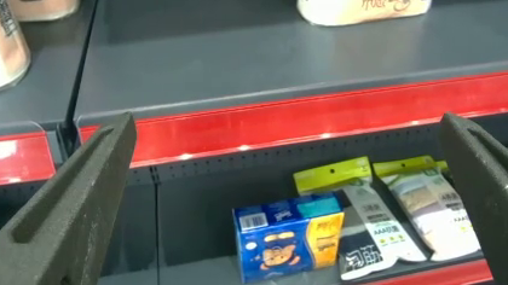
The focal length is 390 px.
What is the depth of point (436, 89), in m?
0.365
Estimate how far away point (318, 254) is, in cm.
64.0
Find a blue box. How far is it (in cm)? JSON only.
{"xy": [288, 230], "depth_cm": 58.2}
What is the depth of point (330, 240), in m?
0.620
